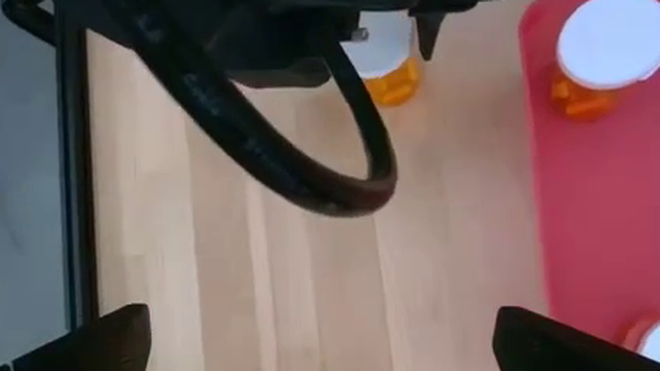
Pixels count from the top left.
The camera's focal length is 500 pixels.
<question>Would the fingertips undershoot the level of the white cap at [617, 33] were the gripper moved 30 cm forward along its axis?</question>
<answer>No</answer>
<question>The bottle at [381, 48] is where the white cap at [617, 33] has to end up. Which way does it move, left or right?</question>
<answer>left</answer>
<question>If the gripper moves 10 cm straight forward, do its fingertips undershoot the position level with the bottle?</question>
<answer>Yes</answer>
